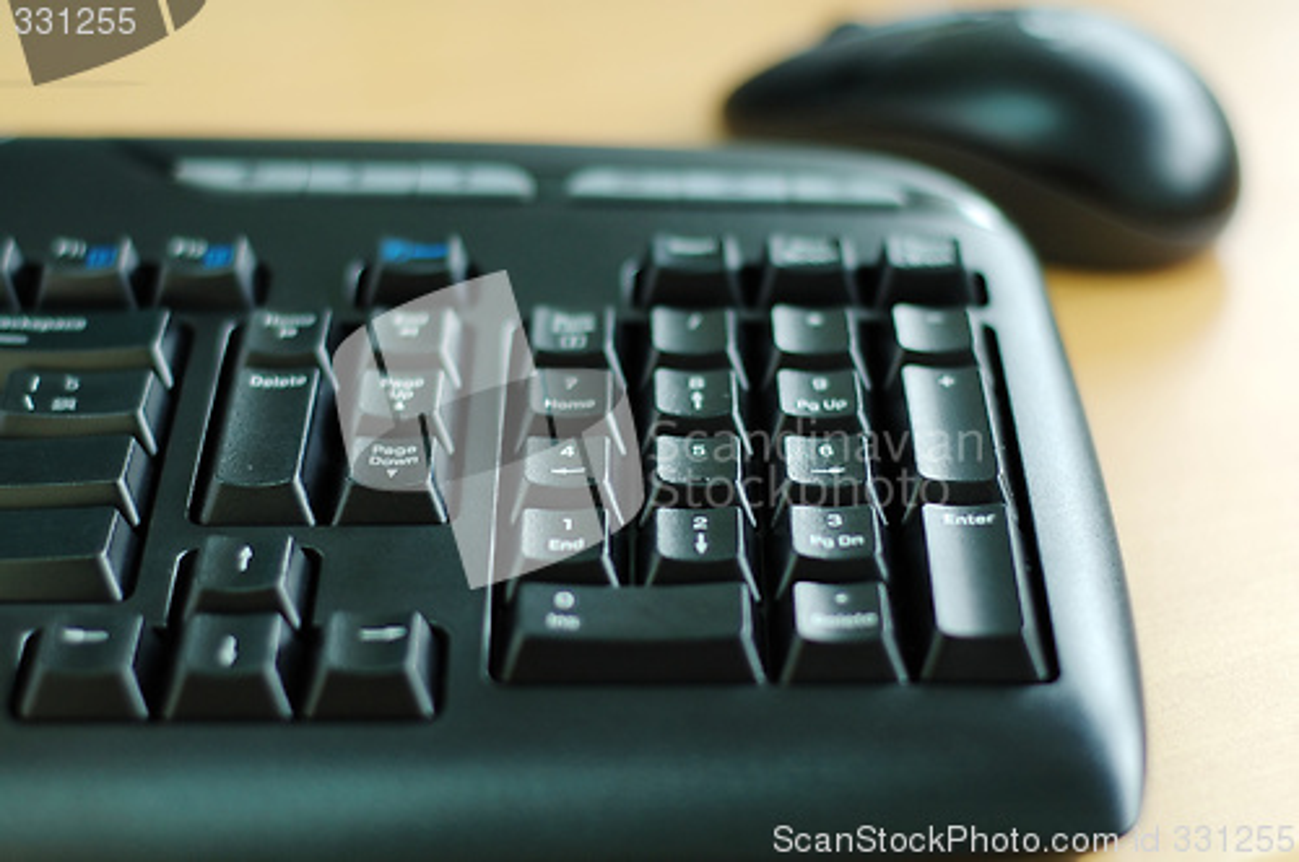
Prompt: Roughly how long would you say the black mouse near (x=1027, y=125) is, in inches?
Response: Best guess, 4.3in.

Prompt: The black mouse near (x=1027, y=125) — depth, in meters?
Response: About 0.465m.

